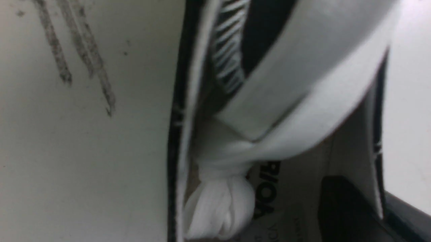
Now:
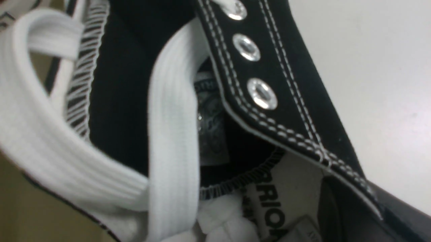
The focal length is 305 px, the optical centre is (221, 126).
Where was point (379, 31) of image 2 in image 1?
out of view
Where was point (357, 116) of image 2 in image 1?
out of view
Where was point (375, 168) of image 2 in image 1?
out of view
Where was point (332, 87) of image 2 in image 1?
out of view
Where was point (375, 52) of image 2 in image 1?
out of view
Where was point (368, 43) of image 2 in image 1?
out of view
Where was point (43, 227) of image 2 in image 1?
out of view
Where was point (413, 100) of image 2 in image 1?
out of view
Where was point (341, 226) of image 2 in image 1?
on the gripper
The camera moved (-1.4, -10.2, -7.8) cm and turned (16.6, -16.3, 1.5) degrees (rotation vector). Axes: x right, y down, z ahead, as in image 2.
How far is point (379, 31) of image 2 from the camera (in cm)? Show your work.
Match in image 1: out of view, so can't triangulate
Depth by eye ~ 26.1 cm
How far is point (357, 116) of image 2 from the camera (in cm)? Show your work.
Match in image 1: out of view, so can't triangulate
Depth by eye ~ 24.7 cm
